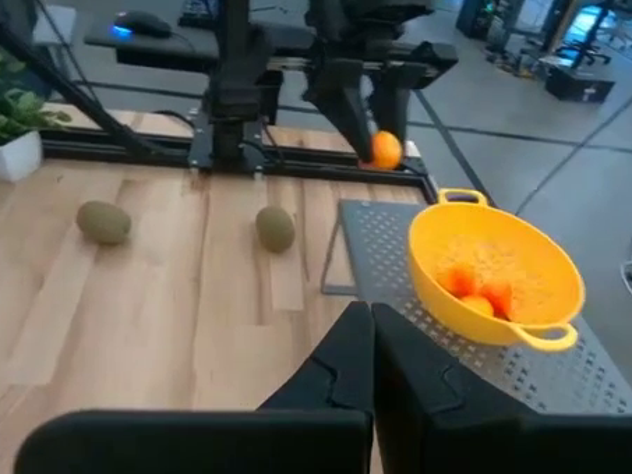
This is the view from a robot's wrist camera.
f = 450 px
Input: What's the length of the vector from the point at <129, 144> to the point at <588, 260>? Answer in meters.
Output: approx 2.287 meters
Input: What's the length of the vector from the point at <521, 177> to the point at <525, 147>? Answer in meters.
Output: approx 0.485 meters
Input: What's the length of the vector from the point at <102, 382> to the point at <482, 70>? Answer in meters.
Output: approx 4.628 meters
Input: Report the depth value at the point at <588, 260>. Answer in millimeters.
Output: About 2256 millimeters from the camera.
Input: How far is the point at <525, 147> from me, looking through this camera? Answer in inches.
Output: It's roughly 125.1 inches from the lens.
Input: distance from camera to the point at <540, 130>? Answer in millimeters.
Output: Looks like 3465 millimeters.
